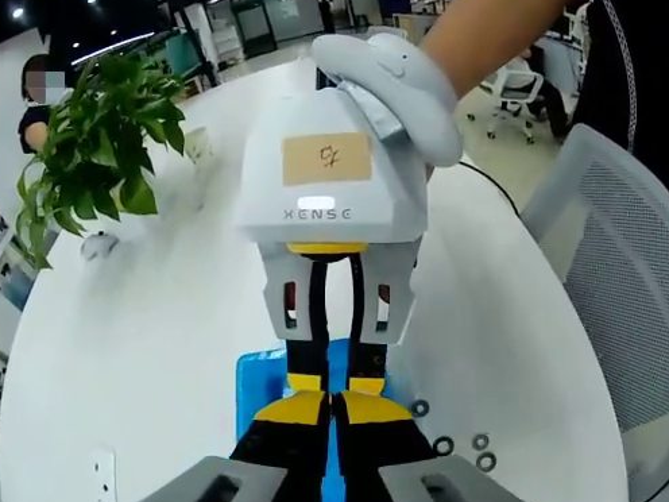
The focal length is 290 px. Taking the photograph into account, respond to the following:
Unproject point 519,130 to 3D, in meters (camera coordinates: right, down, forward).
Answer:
(1.479, -0.980, 1.778)

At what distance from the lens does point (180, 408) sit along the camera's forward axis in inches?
9.64

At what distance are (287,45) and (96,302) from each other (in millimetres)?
6492

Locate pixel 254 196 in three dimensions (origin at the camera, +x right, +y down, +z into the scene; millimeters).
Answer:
(-24, -16, 81)

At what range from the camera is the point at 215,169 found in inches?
22.19

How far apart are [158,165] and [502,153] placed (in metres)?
1.931

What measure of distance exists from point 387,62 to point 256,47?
663.3 cm

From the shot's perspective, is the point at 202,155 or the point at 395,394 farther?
the point at 202,155

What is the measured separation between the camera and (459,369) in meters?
0.229

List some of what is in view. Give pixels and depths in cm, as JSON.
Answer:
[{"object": "tan sticker", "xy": [325, 158], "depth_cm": 7.8}]

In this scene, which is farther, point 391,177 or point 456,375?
point 456,375

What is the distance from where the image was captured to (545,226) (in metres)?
0.304

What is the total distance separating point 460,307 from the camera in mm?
270

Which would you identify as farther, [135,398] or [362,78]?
[135,398]

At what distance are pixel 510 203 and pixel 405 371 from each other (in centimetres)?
28.0

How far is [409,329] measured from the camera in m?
0.266

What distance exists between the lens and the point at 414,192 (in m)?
0.090

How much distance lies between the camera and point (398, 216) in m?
0.079
